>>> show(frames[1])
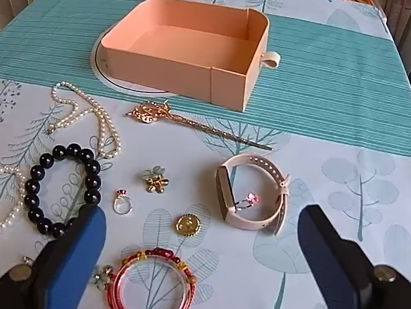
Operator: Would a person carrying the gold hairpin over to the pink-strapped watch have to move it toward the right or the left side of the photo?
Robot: right
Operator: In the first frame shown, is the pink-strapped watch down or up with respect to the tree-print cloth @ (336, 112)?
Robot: down
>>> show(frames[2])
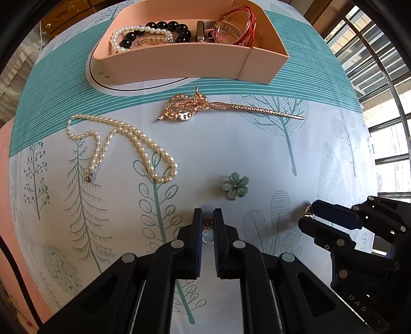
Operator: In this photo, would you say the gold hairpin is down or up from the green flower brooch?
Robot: up
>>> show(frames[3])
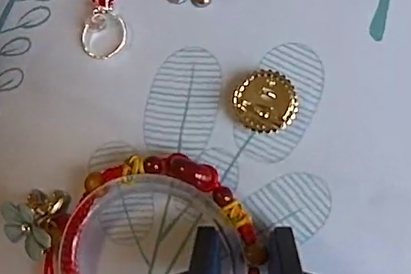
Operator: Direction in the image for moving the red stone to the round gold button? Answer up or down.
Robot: down
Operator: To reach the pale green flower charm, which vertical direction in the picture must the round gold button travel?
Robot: down
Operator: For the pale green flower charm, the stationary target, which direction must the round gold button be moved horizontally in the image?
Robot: left
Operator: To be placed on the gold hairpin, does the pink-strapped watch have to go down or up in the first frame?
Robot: up
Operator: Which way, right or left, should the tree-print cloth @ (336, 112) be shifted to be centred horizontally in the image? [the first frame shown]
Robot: left
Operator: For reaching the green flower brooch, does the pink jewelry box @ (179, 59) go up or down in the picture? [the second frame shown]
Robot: down
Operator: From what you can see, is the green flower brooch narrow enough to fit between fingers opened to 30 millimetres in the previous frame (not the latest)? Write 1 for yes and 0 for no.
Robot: 1
